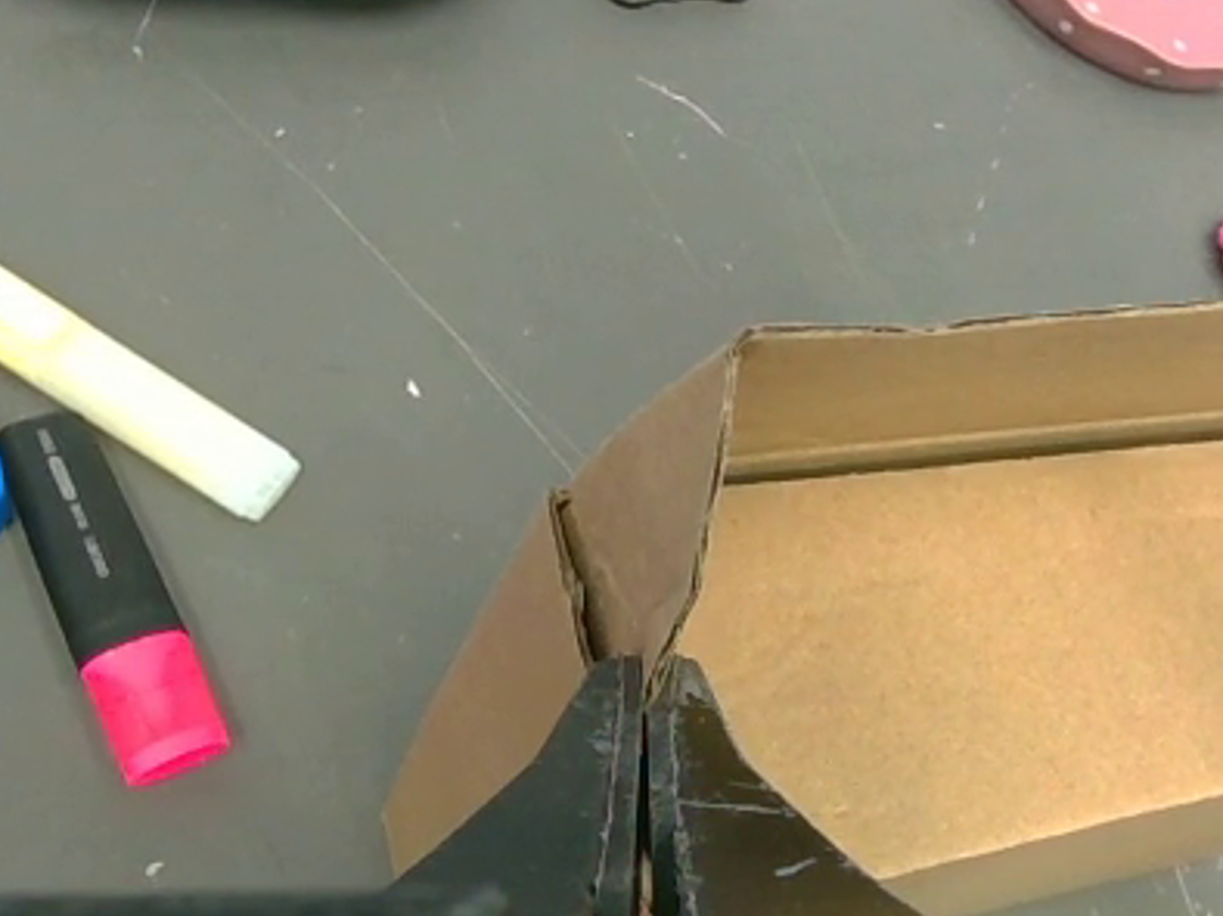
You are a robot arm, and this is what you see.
### How wide does the marker at (122, 631) measure, in cm? Answer in JSON.
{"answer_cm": 3}

### Which one is less deep in the scene, the pink cap at (150, 693) or the box at (1069, 600)? Answer in JSON.
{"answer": "box"}

